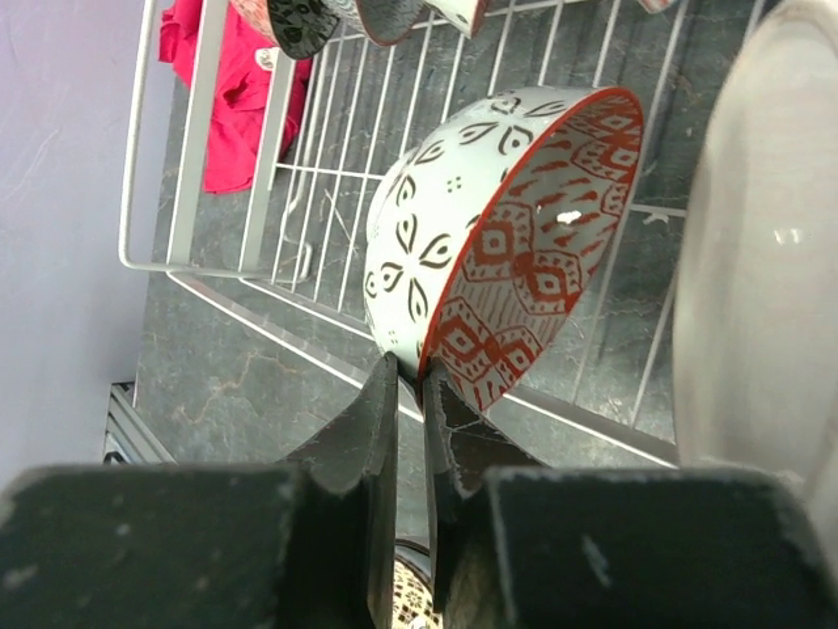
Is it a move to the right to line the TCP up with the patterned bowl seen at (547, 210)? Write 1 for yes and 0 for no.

1

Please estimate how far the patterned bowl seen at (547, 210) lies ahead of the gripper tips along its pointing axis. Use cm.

7.3

